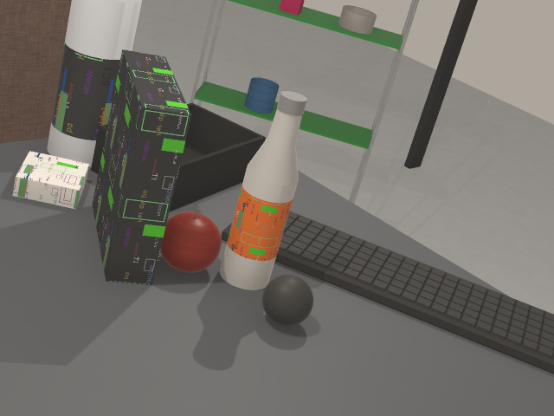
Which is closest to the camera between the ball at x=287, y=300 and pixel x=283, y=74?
I'd say the ball at x=287, y=300.
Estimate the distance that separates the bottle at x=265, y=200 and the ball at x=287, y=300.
~11.6 cm
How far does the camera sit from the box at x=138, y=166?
It's 98.7 cm away.
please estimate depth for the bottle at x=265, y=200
105.6 cm, roughly.
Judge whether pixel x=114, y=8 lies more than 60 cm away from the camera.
Yes
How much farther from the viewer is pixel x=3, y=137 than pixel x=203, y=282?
About 51.5 cm.
